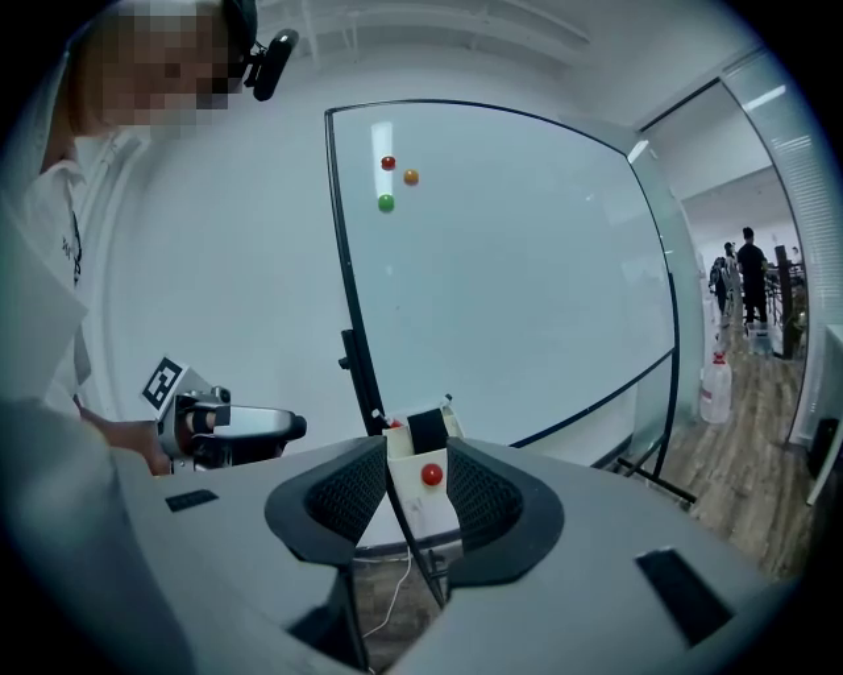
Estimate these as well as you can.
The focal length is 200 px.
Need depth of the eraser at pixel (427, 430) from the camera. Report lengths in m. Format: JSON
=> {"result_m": 0.275}
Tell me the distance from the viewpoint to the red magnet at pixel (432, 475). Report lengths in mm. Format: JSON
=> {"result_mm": 241}
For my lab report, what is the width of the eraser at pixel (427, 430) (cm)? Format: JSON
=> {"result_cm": 5.0}
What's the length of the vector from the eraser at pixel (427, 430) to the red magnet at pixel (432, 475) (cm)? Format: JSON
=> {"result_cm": 6.3}
